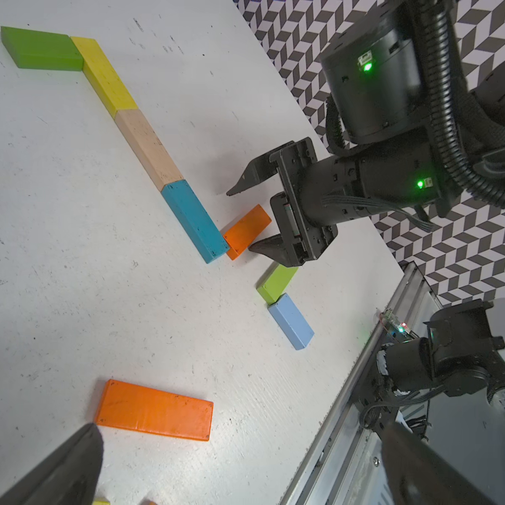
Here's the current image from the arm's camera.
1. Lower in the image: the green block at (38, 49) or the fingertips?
the fingertips
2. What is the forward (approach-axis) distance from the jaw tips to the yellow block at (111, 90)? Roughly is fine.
approx. 0.30 m
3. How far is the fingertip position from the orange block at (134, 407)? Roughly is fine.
approx. 0.14 m
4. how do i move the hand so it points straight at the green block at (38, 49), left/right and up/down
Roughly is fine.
0.18 m left, 0.14 m up
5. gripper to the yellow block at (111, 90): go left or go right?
left
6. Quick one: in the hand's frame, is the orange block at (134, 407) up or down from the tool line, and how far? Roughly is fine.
0.09 m down
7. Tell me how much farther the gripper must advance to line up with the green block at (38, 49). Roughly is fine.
approx. 0.27 m
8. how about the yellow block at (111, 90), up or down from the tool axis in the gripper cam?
up
